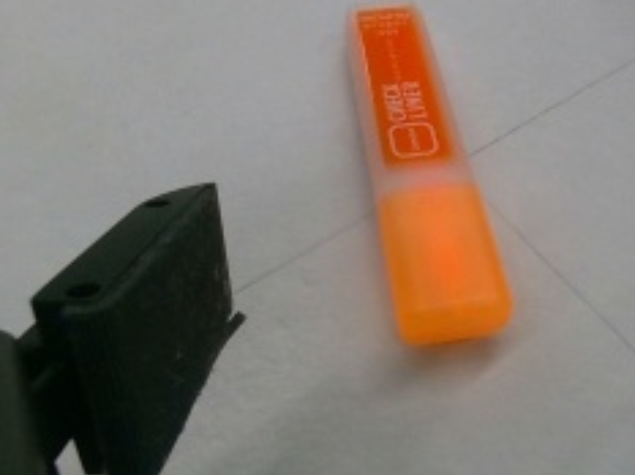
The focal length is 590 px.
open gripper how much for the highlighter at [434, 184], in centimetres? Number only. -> 2.3
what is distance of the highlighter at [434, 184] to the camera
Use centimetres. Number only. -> 14.6
